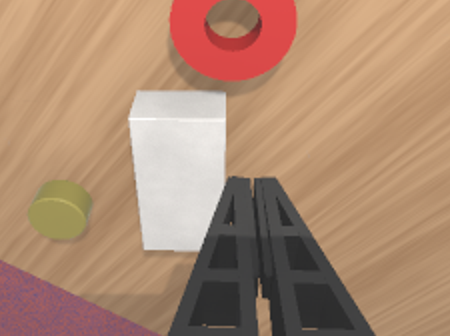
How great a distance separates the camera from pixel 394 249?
15.19 inches

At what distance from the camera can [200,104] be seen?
0.27 m

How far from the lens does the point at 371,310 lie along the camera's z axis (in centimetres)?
44.1

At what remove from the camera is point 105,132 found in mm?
307
